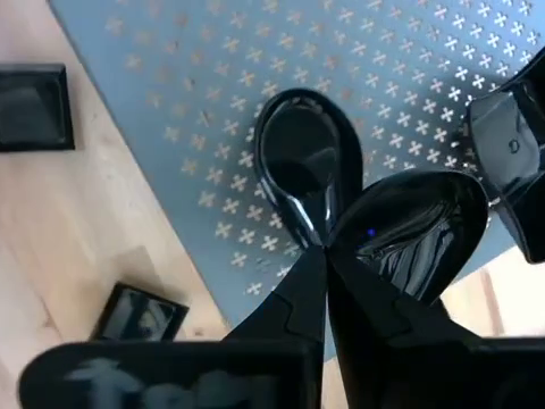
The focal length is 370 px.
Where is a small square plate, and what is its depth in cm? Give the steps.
Pixel: (18, 91)
Edges: (18, 64), (21, 150)
Span in pixels = √((21 - 18)² + (150 - 64)²) = 86 px
Actual span ≈ 6.1 cm
Depth = focal length × actual span / span in pixels = 370 × 6.1 / 86 = 26.2 cm
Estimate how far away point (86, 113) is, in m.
0.285
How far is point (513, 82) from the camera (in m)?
0.193
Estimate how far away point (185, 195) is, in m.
0.163
